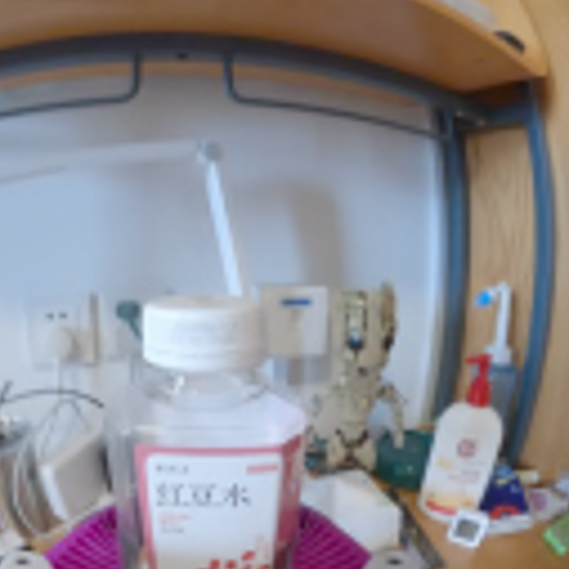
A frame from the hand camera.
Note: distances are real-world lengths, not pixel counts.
<question>Give me the direct distance from the point at <11, 409> to the point at <73, 266>.</question>
<answer>19.9 centimeters</answer>
<question>Depth to the point at <11, 409>, please.</question>
<answer>37.7 centimeters</answer>
<question>The point at <15, 217> and the point at <526, 333>: which one is nearer to the camera?</question>
<answer>the point at <15, 217></answer>
<question>What's the distance from my viewpoint to the point at <360, 441>?</question>
<answer>41.2 centimeters</answer>
<question>If I'm looking through this camera, how far away is the point at <159, 284>?</question>
<answer>44.1 centimeters</answer>
<question>The point at <73, 266> is how far from the camera?</question>
<answer>40.3 centimeters</answer>
<question>Let me know the depth of the point at <396, 427>.</question>
<answer>41.5 centimeters</answer>
